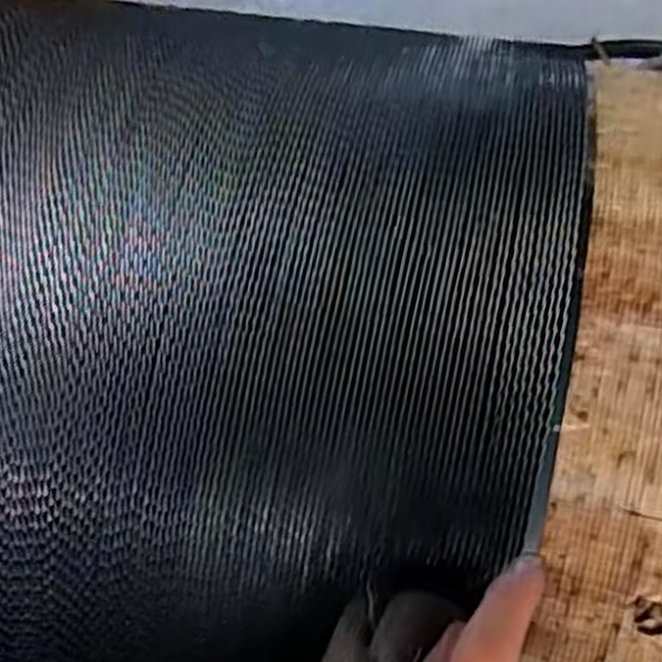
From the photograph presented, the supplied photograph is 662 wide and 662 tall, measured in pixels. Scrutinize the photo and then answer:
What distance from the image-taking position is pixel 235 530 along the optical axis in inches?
17.74

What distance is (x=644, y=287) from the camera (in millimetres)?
352

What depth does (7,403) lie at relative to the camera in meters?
0.352

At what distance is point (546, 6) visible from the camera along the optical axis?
1.975 m

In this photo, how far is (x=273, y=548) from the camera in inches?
18.60

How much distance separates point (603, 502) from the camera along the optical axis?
322 millimetres

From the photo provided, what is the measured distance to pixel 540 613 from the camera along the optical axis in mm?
319

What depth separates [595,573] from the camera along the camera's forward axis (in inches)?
12.51

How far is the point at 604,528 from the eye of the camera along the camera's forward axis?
1.050ft
